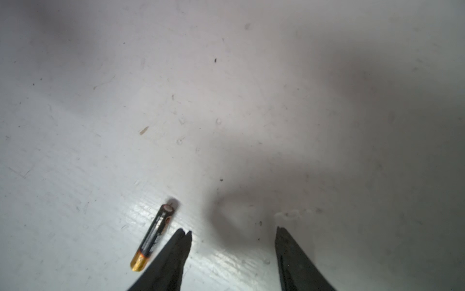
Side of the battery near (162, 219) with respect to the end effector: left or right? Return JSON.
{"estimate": "left"}

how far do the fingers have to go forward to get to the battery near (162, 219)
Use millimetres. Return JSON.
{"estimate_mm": 16}

